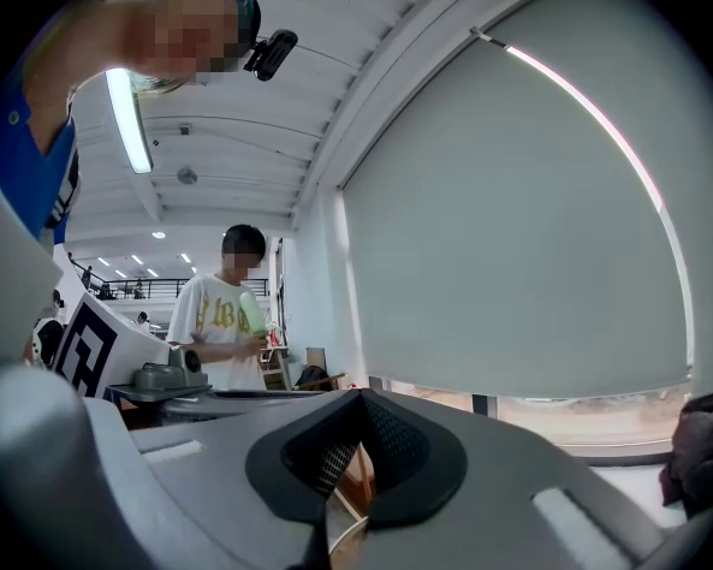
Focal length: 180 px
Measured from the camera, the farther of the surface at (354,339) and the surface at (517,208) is the surface at (354,339).
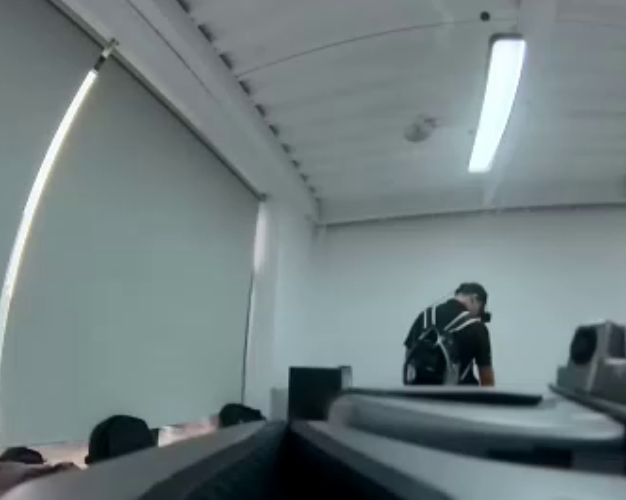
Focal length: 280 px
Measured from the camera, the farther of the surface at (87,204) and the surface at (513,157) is the surface at (513,157).
